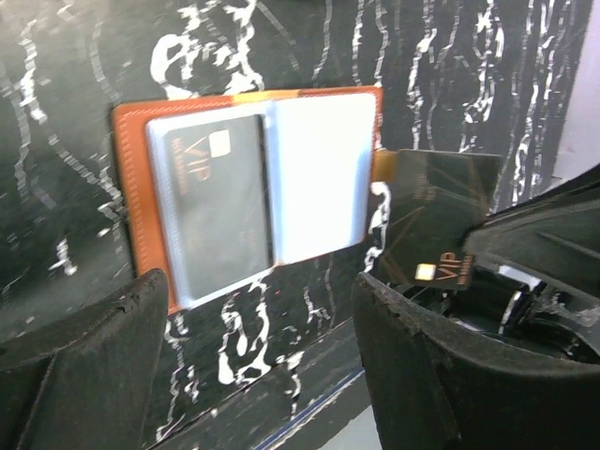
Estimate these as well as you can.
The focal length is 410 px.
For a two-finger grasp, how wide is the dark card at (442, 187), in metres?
0.048 m.

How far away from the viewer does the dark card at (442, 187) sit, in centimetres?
22.1 cm.

